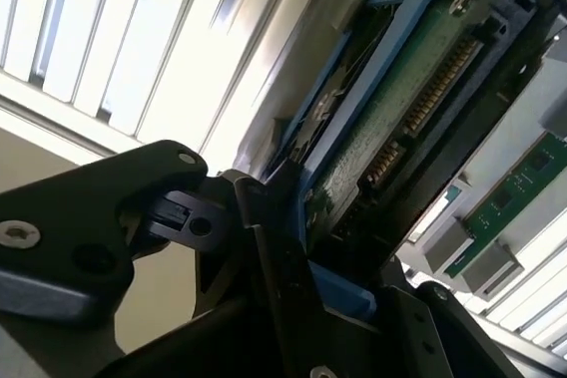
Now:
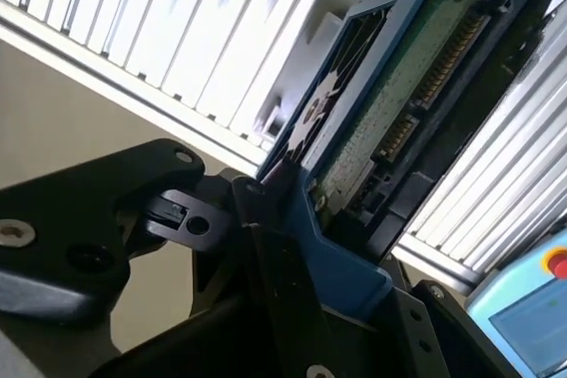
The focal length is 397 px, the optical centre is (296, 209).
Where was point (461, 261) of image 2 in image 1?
[549, 349]
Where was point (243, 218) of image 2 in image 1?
on the gripper
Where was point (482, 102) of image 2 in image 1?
moved
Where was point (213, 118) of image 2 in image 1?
hidden
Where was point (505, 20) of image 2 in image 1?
moved
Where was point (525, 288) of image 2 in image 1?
out of view
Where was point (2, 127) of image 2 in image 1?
out of view
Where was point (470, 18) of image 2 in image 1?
moved
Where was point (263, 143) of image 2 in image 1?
hidden
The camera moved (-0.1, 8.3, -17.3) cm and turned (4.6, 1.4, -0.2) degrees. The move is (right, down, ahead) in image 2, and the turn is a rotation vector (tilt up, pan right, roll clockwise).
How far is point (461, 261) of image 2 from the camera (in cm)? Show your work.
Same point in image 1: (549, 349)
Lens distortion: small
Corrected for the turn = (549, 349) rotated by (-4.6, -1.4, 0.2) degrees = (543, 384)
Shift in y = 384 - 261 = 123 px
Pixels from centre = 384 - 209 = 175 px
Depth = (focal length · move down - pixels from centre · move ahead) / shift = (397 · 8.3 - 175 · (-17.3)) / 123 = (3295.1 - (-3027.5)) / 123 = 6322.6 / 123 = 51.4 cm
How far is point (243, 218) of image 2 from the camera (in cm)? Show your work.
Same point in image 1: it moves with the camera, so can't triangulate
Depth by eye ≈ 10.3 cm
